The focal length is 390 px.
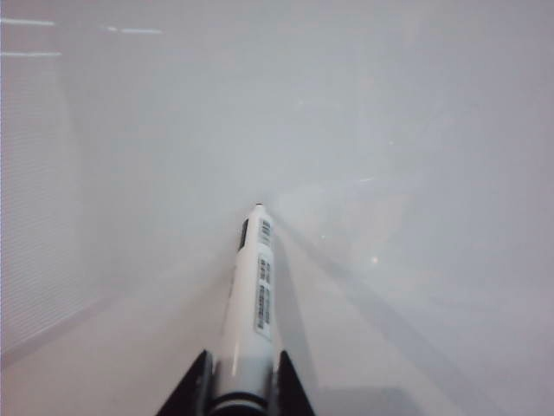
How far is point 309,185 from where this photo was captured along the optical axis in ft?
0.425

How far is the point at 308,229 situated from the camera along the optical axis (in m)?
0.129
